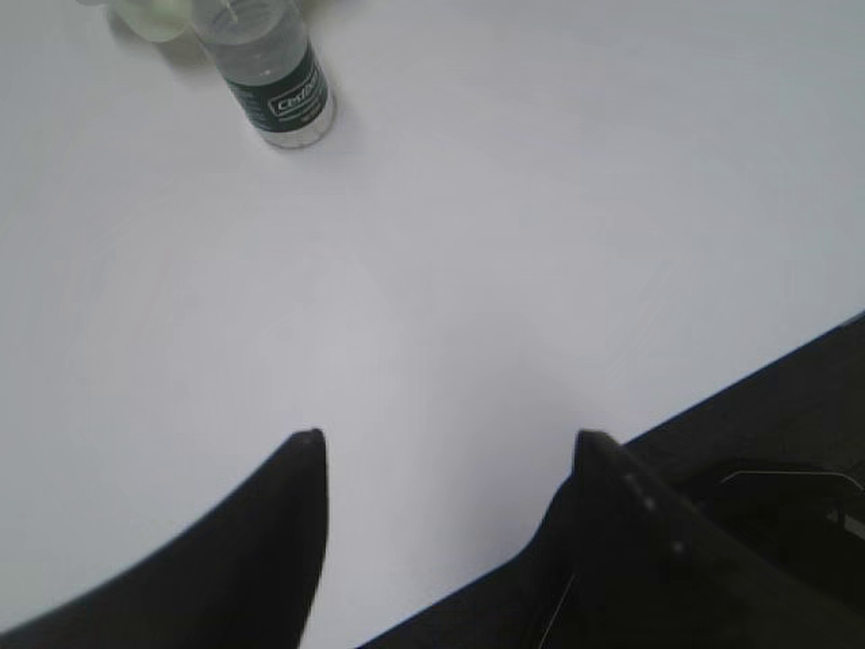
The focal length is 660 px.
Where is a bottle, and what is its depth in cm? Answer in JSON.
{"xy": [257, 41], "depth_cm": 37.1}
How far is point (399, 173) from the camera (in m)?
0.45
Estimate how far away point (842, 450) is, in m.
1.02
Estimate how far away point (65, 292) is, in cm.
44.0
